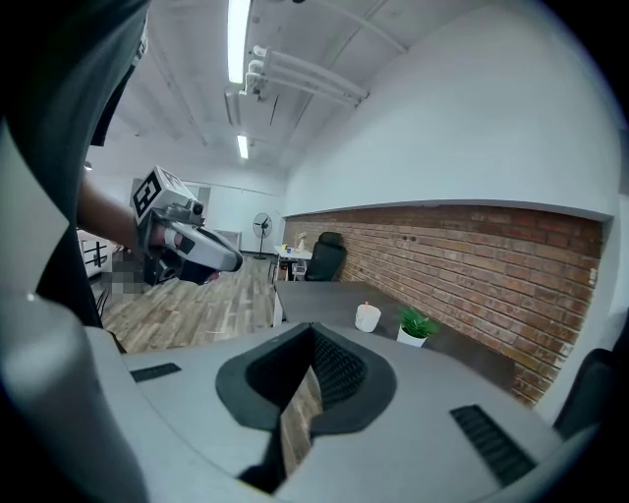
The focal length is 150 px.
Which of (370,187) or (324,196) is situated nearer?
(370,187)

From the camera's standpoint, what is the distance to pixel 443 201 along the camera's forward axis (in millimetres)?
629

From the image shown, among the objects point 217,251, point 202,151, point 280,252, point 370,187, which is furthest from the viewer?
point 202,151

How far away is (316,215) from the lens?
7.689ft

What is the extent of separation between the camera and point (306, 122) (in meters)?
2.161

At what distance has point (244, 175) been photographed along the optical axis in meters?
3.890

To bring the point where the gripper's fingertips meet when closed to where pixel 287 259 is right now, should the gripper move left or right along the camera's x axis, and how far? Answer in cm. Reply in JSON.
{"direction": "left", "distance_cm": 31.9}

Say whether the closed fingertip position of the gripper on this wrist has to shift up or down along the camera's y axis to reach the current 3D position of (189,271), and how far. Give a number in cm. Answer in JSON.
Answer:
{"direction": "up", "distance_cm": 2.2}

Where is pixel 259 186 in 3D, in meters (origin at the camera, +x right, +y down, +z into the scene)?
(-1.646, -1.982, 4.084)

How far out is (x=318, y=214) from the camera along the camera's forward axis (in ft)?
7.415

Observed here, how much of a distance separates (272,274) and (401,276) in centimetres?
265.0

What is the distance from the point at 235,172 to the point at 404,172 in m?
4.565

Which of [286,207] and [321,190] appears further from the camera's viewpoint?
[286,207]

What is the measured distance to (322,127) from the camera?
86.55 inches

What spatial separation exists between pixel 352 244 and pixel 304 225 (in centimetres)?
154.4

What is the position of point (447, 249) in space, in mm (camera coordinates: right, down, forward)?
(744, -20, 676)

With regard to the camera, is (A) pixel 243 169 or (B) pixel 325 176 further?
(A) pixel 243 169

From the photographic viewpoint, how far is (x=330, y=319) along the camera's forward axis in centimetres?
63.2

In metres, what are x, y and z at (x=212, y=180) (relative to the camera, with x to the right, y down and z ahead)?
(-3.007, -2.127, 3.627)

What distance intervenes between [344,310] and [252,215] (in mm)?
4220

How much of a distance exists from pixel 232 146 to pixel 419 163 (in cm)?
473.8

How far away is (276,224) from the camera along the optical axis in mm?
4366

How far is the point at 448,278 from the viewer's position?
654 millimetres

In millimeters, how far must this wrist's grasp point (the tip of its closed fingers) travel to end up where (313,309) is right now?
632

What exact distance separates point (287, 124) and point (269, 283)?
3.034m

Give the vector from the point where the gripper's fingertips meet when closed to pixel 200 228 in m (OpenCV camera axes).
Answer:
(-0.172, -0.091, 0.092)

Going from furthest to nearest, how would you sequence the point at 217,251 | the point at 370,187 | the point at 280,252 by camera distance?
the point at 280,252 > the point at 370,187 > the point at 217,251
